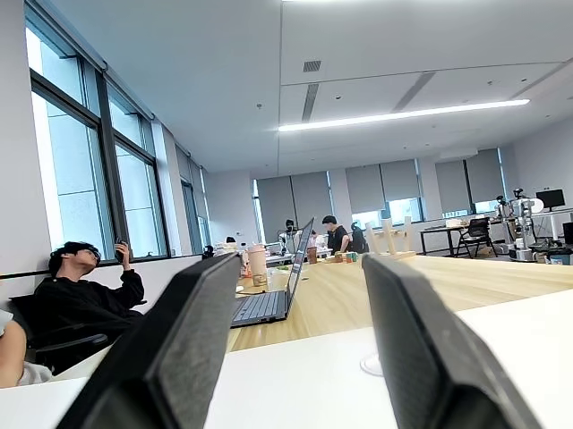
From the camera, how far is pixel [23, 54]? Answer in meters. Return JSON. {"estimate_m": 1.331}
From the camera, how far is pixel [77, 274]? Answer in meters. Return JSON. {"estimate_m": 1.186}
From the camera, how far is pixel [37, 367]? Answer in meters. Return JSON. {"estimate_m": 0.816}
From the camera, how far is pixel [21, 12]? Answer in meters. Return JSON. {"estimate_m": 1.328}
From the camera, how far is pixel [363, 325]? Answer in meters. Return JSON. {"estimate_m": 0.519}
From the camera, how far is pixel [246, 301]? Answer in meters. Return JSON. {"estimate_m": 0.792}
